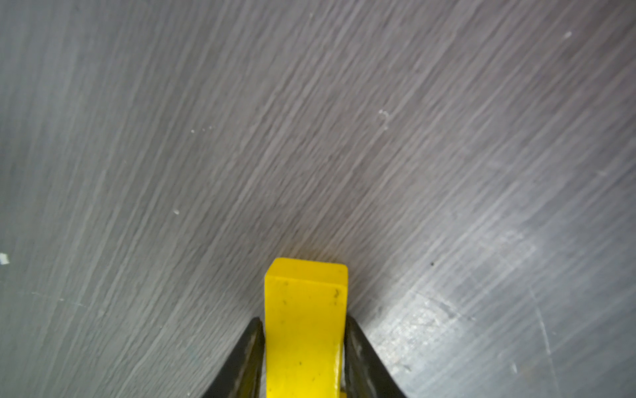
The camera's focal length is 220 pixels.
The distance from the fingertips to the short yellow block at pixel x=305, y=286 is 2.6 centimeters.
